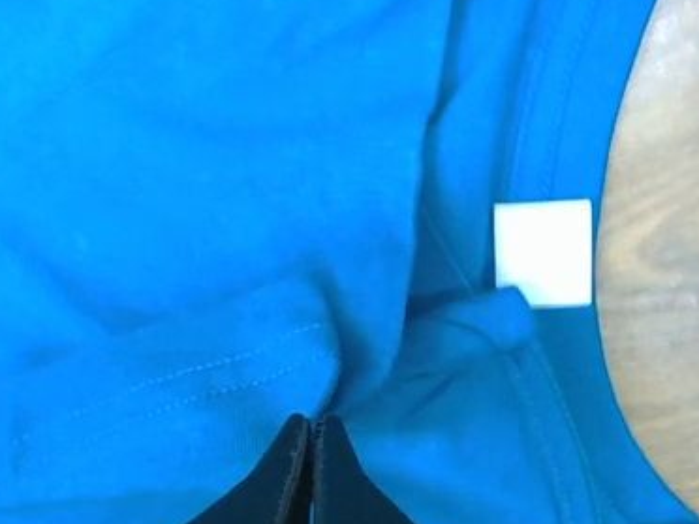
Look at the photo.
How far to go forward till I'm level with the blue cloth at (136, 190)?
Approximately 0.081 m.
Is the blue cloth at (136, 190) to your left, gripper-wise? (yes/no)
Yes.
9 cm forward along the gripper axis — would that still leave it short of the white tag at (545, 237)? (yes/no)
No.
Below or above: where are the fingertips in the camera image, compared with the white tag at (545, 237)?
Below.
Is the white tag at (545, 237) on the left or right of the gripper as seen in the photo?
Right.
